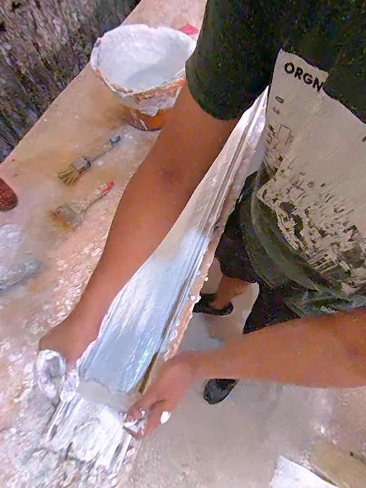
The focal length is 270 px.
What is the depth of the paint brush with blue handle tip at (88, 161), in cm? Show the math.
Opposite edges: (62, 181), (119, 135)
Physical size ≈ 19.9 cm
Size in pixels = √((119 - 62)² + (181 - 135)²) = 73 px
Distance from the camera = focal length · physical size / size in pixels = 270 · 19.9 / 73 = 73.6 cm
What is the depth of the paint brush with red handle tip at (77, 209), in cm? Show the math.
Opposite edges: (49, 216), (114, 183)
Physical size ≈ 18.0 cm
Size in pixels = √((114 - 49)² + (216 - 183)²) = 73 px
Distance from the camera = focal length · physical size / size in pixels = 270 · 18.0 / 73 = 66.6 cm
